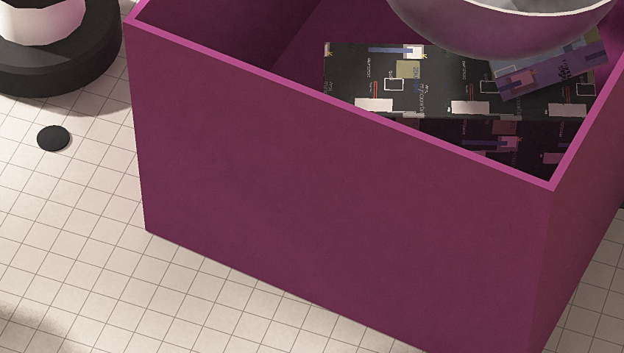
Q: Quick one: depth of the coin located at <53, 138>?
A: 1.41 metres
Q: The spot at pixel <201, 278>: how much farther than the spot at pixel <458, 153>?
A: 0.21 metres
Q: Depth to the spot at pixel <165, 10>, please.
A: 1.22 metres
Q: From the camera, how far is the spot at pixel <146, 98>?
A: 1.23 metres
Q: From the camera's point of view, is the spot at pixel <204, 170> more than 1 metre away? Yes or no?
A: yes
Q: Please report the distance between the lens and the spot at pixel <23, 16>.
A: 1.40 metres
Q: distance from camera to the spot at pixel <383, 224>?
A: 1.20 metres
